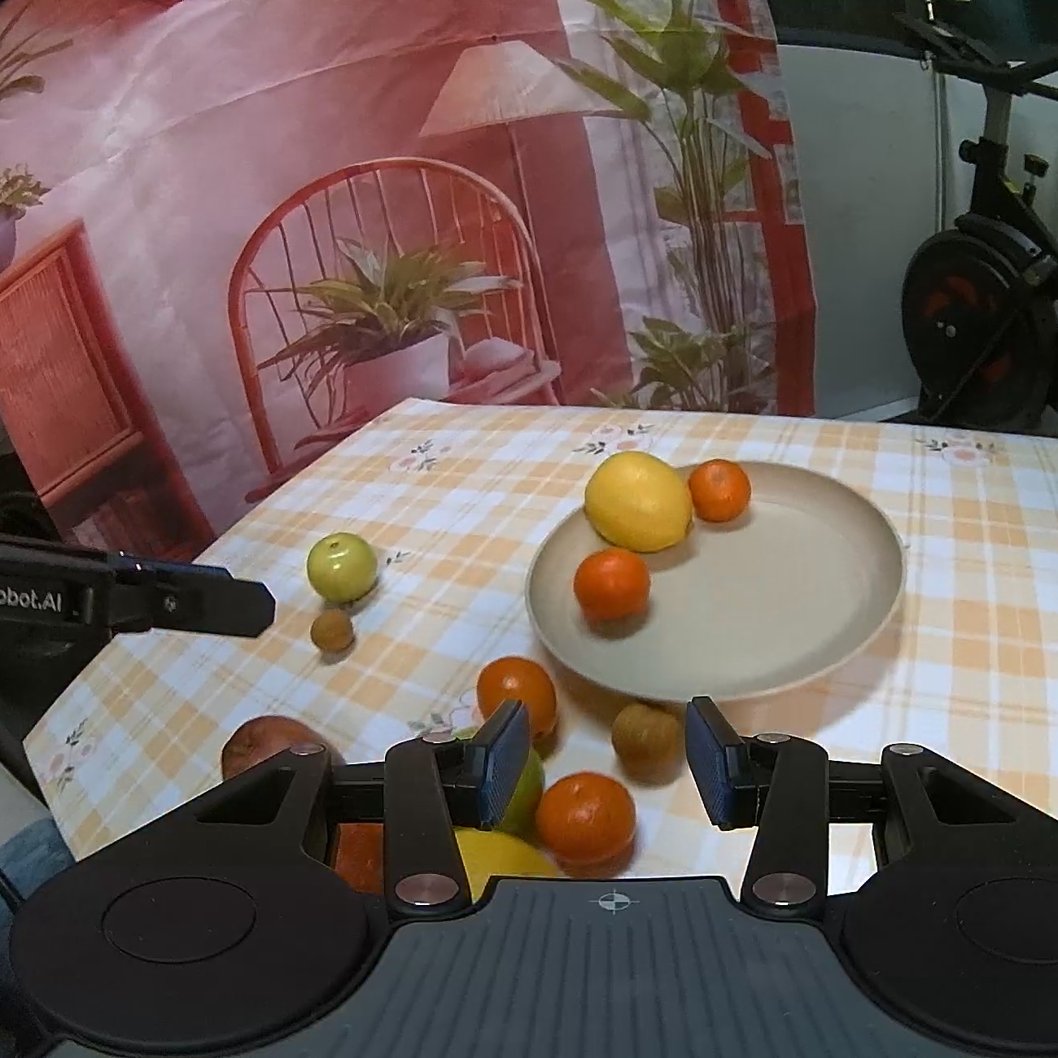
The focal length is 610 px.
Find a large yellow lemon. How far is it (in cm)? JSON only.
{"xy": [636, 501], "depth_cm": 33.1}
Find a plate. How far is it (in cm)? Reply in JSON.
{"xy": [763, 601], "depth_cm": 30.7}
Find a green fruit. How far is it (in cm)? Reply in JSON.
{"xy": [343, 560], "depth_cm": 36.5}
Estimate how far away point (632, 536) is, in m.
0.336
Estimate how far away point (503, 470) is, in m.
0.497
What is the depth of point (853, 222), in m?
1.205
